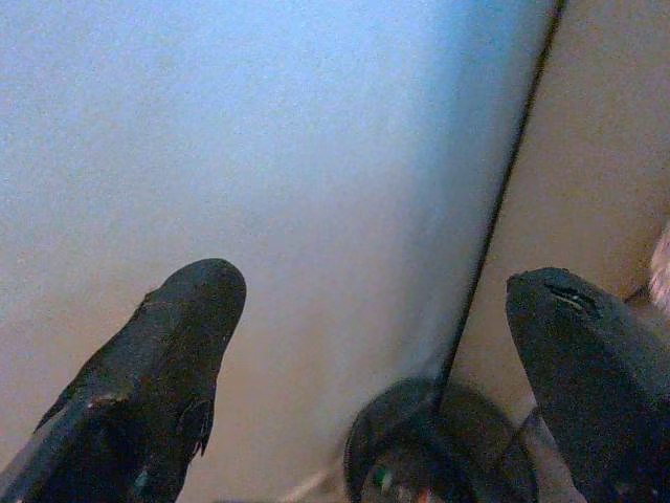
Question: Compared with pixel (326,264), is pixel (268,138) closer to the camera? (yes/no)
Answer: Yes

Question: How far off is pixel (202,44) from whoever took this picture?
Answer: Approximately 8.4 inches

Question: Which is farther out, pixel (587,301) or pixel (133,169)?
Answer: Pixel (133,169)

